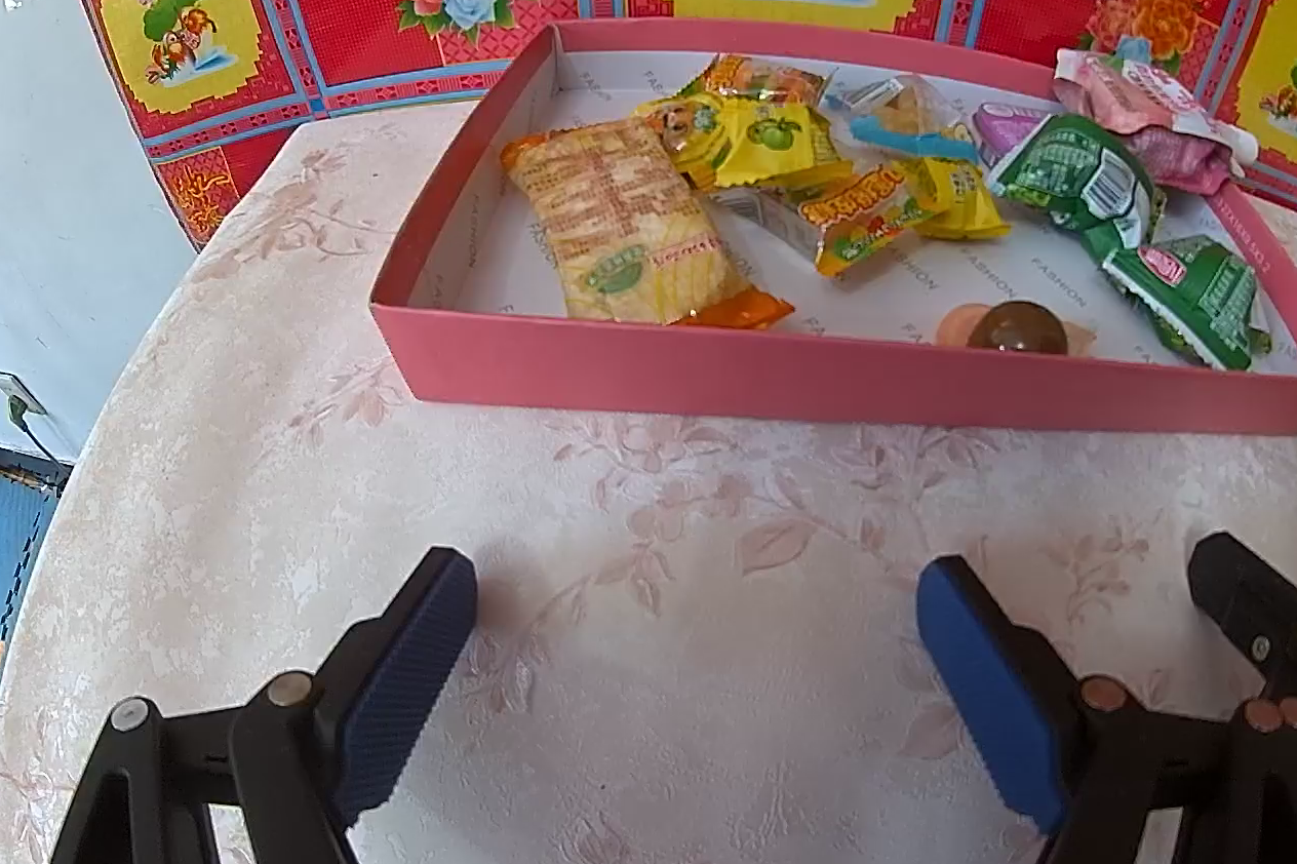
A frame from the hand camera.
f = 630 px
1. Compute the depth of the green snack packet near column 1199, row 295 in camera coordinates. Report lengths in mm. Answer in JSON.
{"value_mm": 137}
